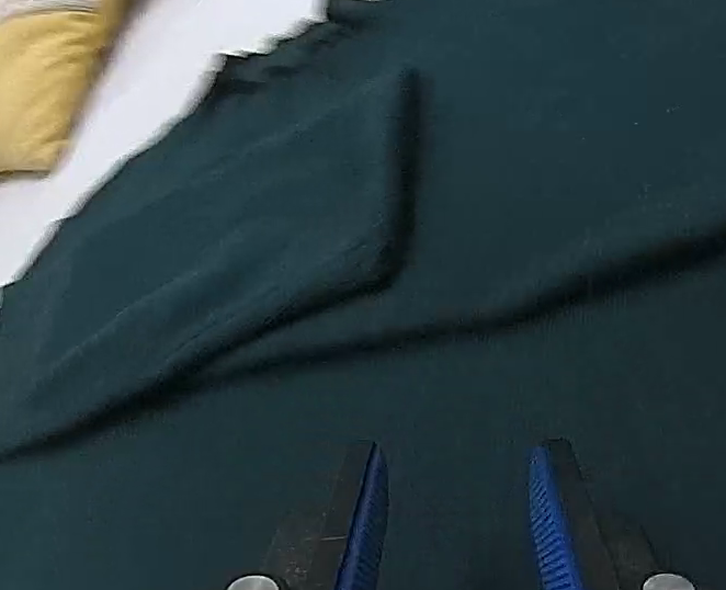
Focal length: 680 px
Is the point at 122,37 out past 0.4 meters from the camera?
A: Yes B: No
A: Yes
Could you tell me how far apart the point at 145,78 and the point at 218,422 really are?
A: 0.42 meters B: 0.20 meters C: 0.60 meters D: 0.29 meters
A: 0.42 meters
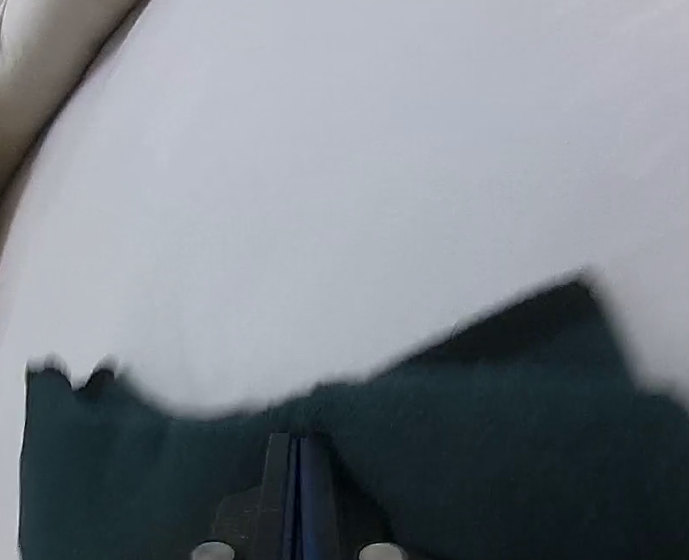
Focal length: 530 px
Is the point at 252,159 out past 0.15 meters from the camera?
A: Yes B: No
A: Yes
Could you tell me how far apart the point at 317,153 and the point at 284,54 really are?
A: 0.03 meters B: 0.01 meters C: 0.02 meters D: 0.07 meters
D: 0.07 meters
